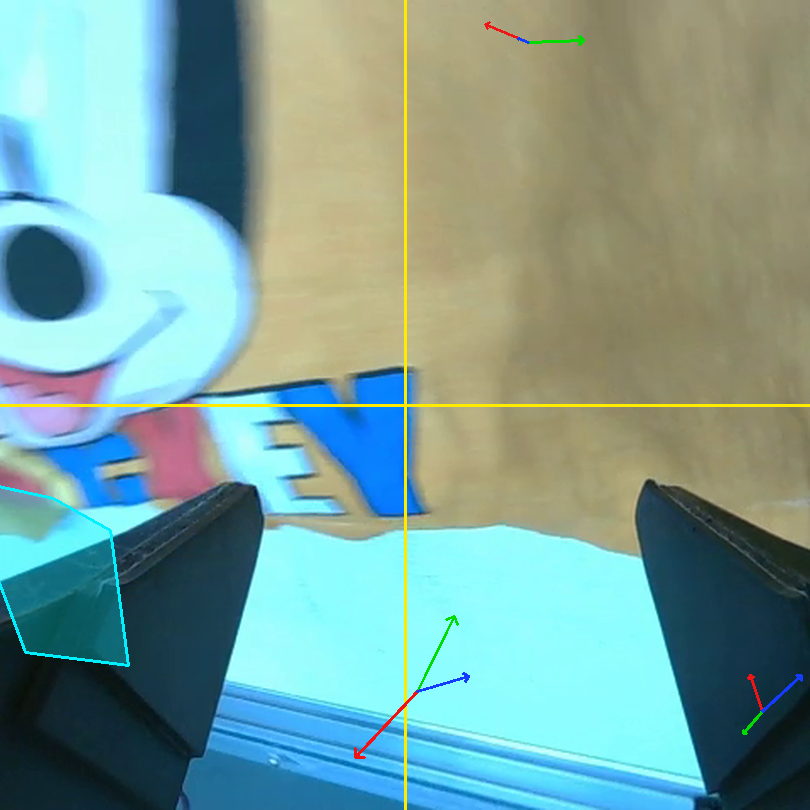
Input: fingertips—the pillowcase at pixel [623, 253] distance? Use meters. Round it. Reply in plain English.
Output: The gap between the jaw tips and the pillowcase at pixel [623, 253] is about 0.16 metres.
